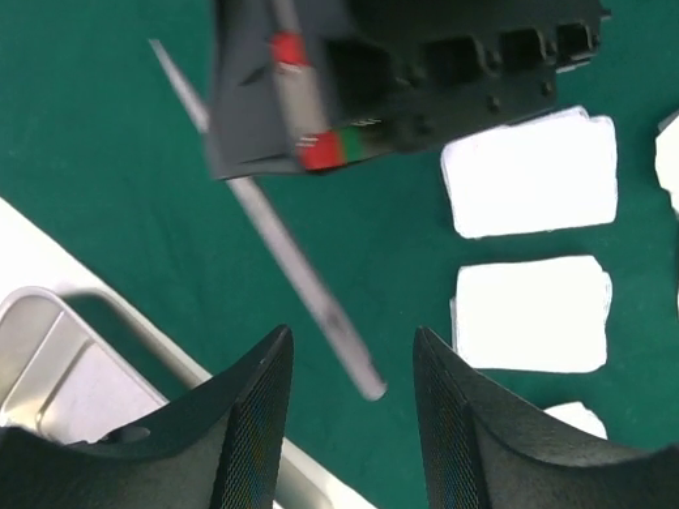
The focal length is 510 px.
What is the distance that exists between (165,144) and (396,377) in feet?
0.611

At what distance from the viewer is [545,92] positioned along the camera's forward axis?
0.335ft

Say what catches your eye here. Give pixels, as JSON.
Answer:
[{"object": "thin steel instrument", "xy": [273, 227]}]

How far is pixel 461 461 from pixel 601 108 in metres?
0.209

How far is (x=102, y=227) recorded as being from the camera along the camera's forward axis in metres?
0.314

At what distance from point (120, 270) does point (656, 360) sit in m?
0.298

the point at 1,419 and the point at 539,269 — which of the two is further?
the point at 1,419

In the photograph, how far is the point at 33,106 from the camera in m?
0.319

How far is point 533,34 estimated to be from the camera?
94 mm

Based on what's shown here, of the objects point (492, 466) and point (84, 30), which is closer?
point (492, 466)

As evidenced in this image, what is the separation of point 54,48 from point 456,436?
13.08 inches

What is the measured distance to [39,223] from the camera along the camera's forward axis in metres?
0.326

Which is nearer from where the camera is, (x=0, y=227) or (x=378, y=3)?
(x=378, y=3)

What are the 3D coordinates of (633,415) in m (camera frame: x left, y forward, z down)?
(-0.144, 0.239, 0.079)

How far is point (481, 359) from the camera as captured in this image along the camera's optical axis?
247mm

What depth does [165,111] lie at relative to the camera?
296 millimetres

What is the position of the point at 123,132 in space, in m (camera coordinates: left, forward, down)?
(0.127, 0.304, -0.072)

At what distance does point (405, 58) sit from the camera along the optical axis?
0.077 meters
